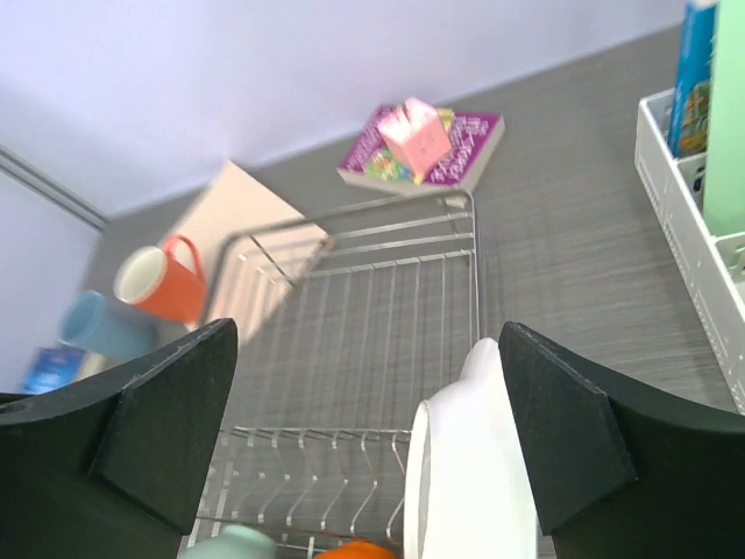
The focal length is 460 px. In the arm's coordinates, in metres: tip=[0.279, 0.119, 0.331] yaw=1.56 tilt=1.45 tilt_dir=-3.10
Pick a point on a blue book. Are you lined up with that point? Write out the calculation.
Blue book: pixel (689, 115)
Going straight down, the gripper lands at: (476, 432)
Gap right in the image ~ 0.192 m
Gap up in the image ~ 0.250 m
Image right, in the arm's axes = (cos(yaw), sin(yaw)) = (cos(1.56), sin(1.56)) = (0.011, 1.000)
Image up, in the arm's axes = (-sin(yaw), cos(yaw)) = (-1.000, 0.011)
Move = gap right * image right + gap up * image up = 0.192 * (0.011, 1.000) + 0.250 * (-1.000, 0.011) = (-0.248, 0.195) m
Target = tip + move = (0.279, 0.119) + (-0.248, 0.195) = (0.031, 0.314) m
Distance to move = sqrt((-0.248)**2 + 0.195**2) = 0.315 m
Lined up (within 0.02 m)? 0.315 >= 0.02, so no
